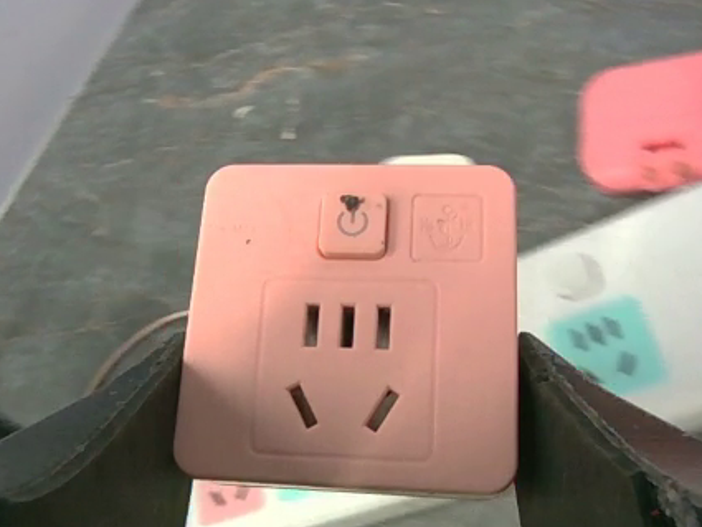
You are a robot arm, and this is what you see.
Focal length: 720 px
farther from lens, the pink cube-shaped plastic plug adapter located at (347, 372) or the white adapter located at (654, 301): The white adapter
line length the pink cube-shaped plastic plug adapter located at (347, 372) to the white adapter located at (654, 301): 16.8 cm
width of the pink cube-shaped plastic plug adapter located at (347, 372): 5.7 cm
